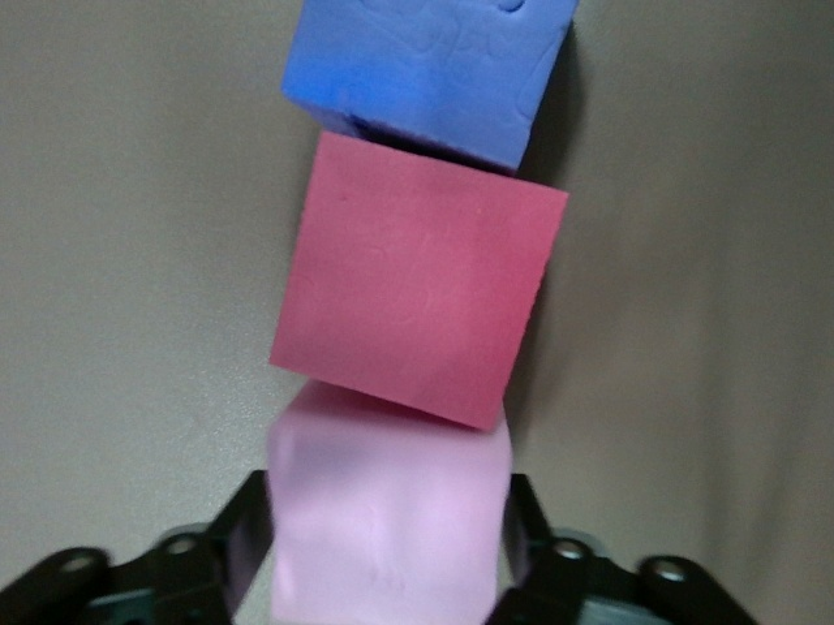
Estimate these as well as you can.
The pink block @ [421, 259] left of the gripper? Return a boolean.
false
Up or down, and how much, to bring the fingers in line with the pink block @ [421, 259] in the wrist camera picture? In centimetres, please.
8.0 up
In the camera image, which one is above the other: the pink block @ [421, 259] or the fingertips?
the pink block @ [421, 259]
